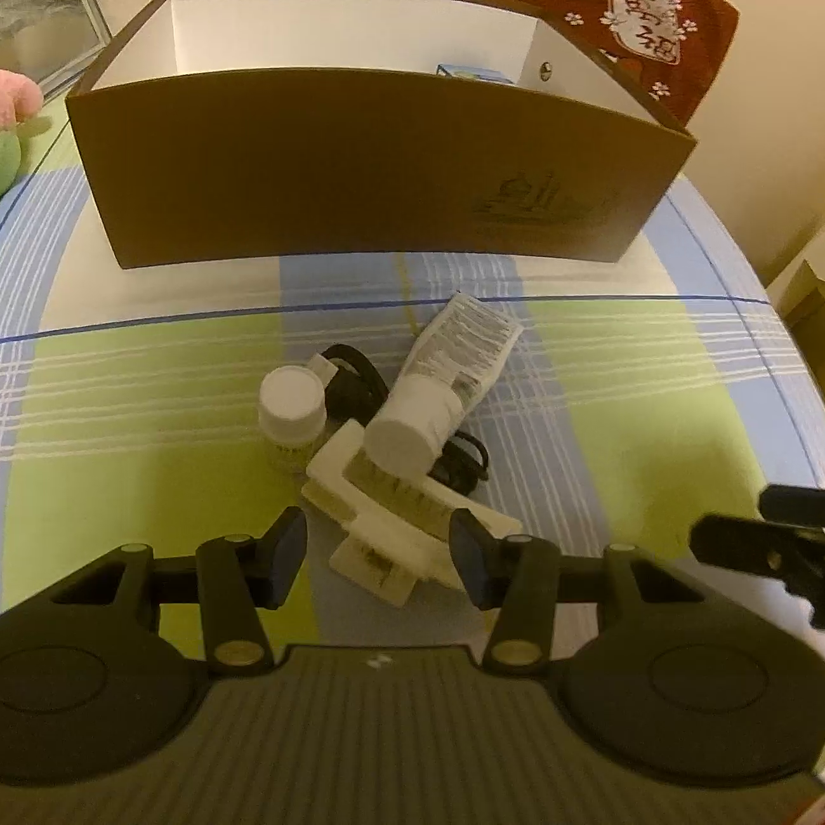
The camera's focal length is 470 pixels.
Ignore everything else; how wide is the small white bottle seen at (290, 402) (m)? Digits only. 0.026
